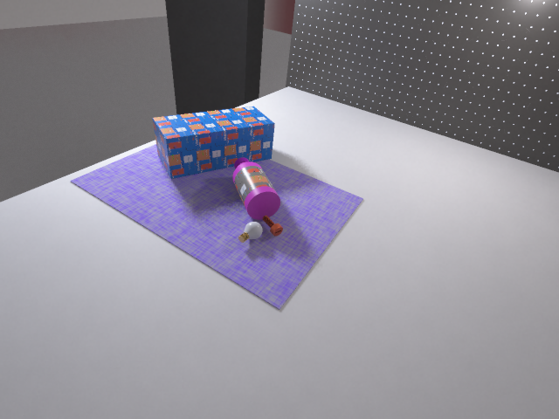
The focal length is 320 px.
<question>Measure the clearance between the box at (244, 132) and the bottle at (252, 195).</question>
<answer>3.8cm.</answer>
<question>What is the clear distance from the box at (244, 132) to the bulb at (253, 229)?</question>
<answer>18.7cm.</answer>
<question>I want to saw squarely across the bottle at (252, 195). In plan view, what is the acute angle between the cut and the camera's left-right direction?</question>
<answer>26 deg.</answer>
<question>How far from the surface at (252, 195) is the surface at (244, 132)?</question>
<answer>17.6cm.</answer>
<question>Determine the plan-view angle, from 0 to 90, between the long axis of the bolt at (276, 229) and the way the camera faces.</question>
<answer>40 deg.</answer>
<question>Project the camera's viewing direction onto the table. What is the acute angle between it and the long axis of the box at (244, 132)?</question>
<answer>55 deg.</answer>
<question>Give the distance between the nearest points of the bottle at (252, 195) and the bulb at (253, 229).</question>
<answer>2.2cm.</answer>
